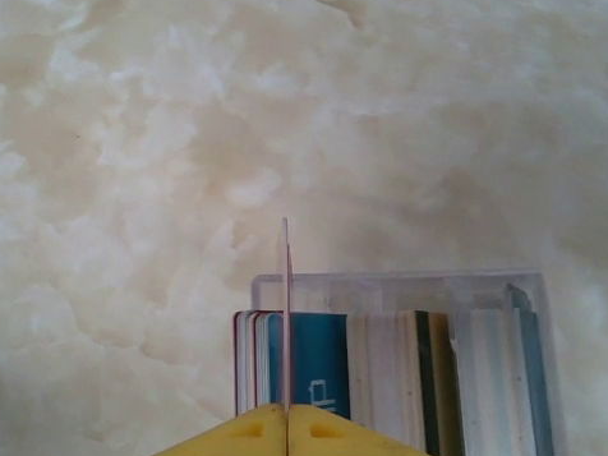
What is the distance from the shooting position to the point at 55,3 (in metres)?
0.28

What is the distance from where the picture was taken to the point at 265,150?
0.25 metres

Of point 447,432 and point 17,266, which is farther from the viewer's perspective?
point 17,266

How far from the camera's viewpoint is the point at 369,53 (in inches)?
10.01

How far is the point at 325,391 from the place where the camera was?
0.510 feet

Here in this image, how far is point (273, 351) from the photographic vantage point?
150 millimetres

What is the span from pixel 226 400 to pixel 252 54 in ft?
0.56

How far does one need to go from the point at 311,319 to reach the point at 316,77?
14.0 cm

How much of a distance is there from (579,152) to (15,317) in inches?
10.95

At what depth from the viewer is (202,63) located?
26.1 cm

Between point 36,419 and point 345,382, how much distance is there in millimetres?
159

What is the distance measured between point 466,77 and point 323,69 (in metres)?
0.07

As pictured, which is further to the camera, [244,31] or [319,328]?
[244,31]

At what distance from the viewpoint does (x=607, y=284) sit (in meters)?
0.22

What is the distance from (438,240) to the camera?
0.754ft

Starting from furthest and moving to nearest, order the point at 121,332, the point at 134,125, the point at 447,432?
1. the point at 134,125
2. the point at 121,332
3. the point at 447,432

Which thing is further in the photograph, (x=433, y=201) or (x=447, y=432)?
(x=433, y=201)

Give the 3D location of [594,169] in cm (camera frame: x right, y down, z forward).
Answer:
(13.2, -2.7, 23.1)

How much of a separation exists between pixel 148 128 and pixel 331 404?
0.558 feet

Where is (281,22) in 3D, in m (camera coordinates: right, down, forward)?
(-0.012, -0.107, 0.263)

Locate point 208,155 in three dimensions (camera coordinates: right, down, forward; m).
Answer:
(-0.047, -0.036, 0.249)

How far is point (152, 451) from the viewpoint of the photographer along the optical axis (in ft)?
0.72

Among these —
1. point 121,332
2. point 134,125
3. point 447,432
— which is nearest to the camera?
point 447,432
